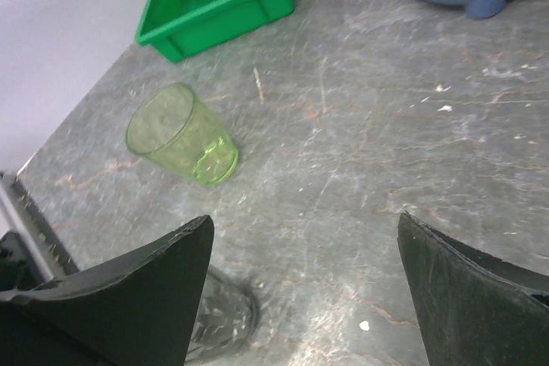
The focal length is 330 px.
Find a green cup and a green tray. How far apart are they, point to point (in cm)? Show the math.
Green cup: at (188, 144), depth ≈ 30.5 cm
Green tray: at (184, 26), depth ≈ 45.4 cm
Difference in the image plane ≈ 19.2 cm
Depth difference = 45.4 - 30.5 = 14.9 cm
Straight-line distance = √(difference in the image plane² + depth difference²) = √(19.2² + 14.9²) = 24.3 cm
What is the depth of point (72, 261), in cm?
41.2
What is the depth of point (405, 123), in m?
0.312
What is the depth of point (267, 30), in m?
0.468
